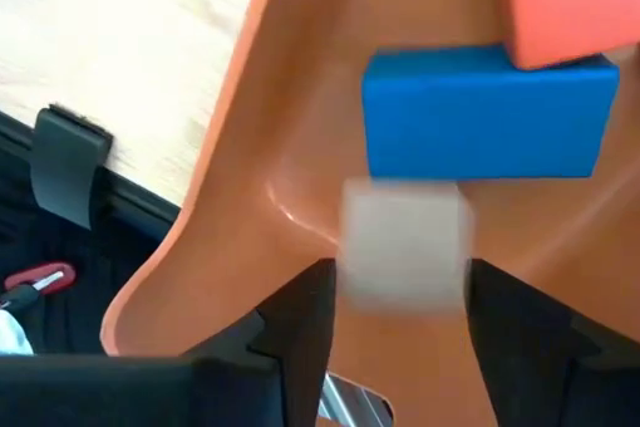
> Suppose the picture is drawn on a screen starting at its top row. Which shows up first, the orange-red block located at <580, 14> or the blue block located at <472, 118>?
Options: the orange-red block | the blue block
the orange-red block
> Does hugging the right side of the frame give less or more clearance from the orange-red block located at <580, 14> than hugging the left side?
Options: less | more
less
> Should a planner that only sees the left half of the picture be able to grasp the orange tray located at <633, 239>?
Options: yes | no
no
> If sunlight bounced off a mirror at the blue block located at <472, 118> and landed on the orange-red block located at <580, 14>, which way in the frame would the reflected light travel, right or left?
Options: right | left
right
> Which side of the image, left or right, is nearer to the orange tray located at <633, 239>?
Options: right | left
right
